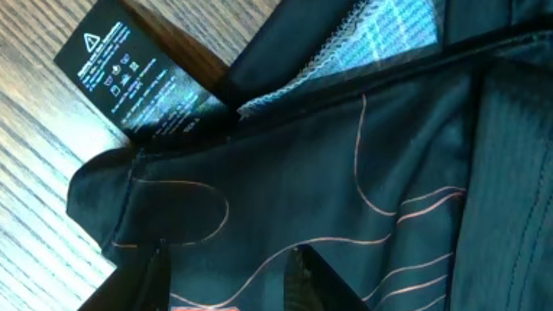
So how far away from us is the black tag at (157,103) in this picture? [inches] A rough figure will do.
About 5 inches.

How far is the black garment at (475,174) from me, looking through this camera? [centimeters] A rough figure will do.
It's about 13 centimeters away.

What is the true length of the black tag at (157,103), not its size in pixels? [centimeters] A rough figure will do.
I'd guess 5 centimeters.

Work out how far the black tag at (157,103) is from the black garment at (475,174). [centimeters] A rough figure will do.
Roughly 9 centimeters.

